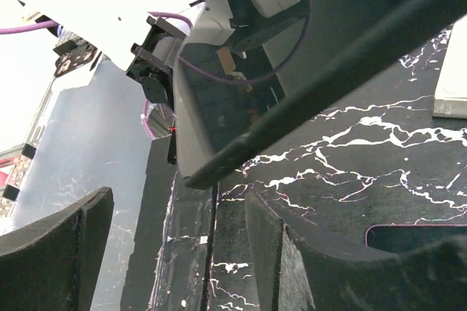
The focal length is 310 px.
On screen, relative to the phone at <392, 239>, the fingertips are higher.
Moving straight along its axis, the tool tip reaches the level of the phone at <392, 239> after 0.034 m.
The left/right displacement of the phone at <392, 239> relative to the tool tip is 0.185 m right.
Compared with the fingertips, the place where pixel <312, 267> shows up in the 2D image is lower.
